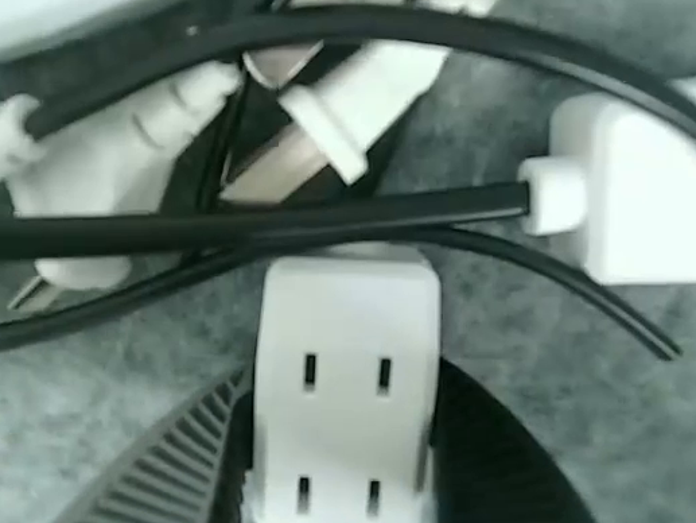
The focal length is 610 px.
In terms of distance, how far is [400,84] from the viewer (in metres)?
0.101

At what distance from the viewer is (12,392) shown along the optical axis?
0.121m

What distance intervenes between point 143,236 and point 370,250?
39 millimetres

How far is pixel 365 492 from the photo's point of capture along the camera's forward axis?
0.109m

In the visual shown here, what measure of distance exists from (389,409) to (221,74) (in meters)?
0.063

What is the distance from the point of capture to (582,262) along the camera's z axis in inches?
4.45

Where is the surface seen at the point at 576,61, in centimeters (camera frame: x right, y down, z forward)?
(3.6, -3.1, 9.7)

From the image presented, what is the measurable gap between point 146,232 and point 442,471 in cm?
5.9

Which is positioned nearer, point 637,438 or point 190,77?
point 190,77

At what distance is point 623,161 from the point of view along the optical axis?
104 mm

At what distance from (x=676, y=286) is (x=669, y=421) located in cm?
3.3

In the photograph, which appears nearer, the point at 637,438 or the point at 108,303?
the point at 108,303

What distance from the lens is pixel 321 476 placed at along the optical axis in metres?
0.108

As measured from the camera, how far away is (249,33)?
0.096m

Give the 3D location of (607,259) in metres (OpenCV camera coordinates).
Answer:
(0.047, 0.000, 0.111)

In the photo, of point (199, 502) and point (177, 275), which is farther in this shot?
point (177, 275)

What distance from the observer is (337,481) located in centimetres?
10.8

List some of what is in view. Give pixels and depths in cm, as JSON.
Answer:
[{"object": "held socket", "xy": [343, 383], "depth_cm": 10.5}]
